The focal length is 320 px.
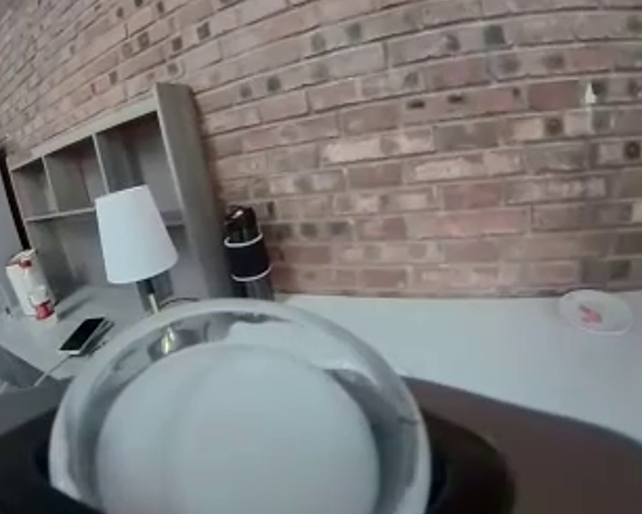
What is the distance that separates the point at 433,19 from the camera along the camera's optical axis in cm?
51.2

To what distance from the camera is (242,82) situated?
653 millimetres

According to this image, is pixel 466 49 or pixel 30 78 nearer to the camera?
pixel 466 49

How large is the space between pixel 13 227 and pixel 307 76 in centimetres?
159.1

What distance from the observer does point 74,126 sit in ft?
2.797

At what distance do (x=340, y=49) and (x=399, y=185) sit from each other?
30.4cm

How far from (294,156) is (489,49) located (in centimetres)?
45.1

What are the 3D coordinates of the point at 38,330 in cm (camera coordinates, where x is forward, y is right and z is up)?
(73.9, -85.2, -26.4)

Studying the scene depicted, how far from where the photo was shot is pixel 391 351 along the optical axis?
0.606 m

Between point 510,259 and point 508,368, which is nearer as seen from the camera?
point 508,368

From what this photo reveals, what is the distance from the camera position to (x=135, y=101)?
2.447 feet

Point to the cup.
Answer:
[240,470]

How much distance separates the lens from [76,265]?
109.3 centimetres

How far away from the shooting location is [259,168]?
0.731 meters

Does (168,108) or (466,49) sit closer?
(466,49)

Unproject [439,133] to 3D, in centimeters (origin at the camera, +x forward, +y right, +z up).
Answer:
(60.0, 23.9, 23.3)

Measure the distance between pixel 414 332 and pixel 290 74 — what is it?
1.946 feet

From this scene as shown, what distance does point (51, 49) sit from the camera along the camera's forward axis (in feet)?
2.441
